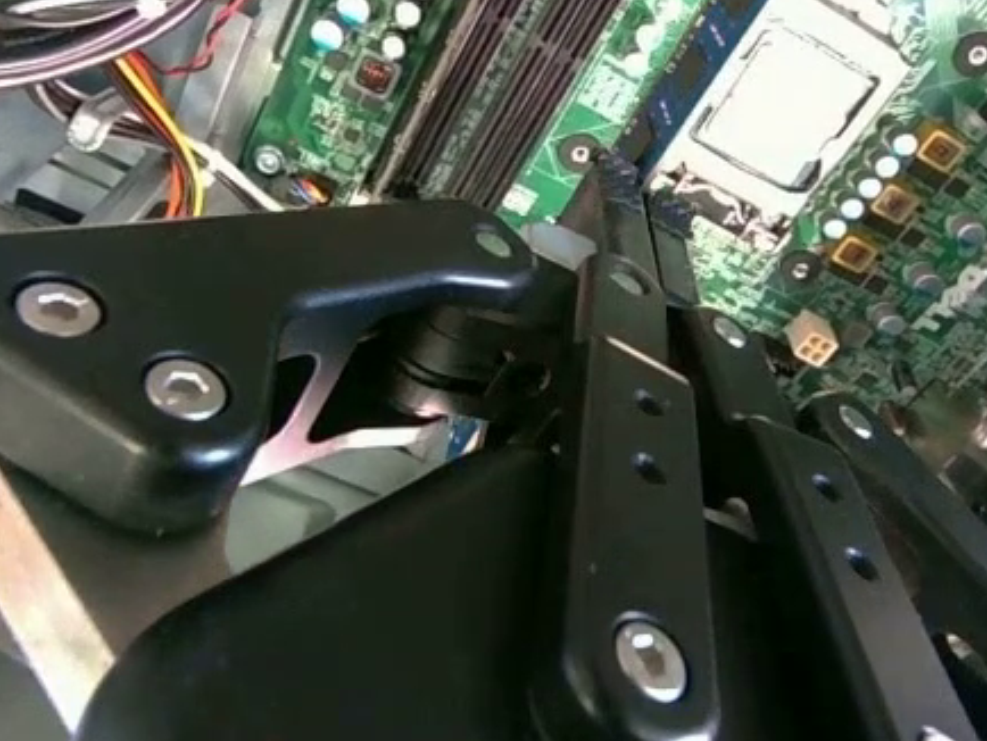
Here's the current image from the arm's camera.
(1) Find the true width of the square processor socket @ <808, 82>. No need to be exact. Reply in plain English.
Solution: 4 centimeters
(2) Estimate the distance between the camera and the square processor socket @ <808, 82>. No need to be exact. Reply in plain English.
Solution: Maybe 23 centimeters.
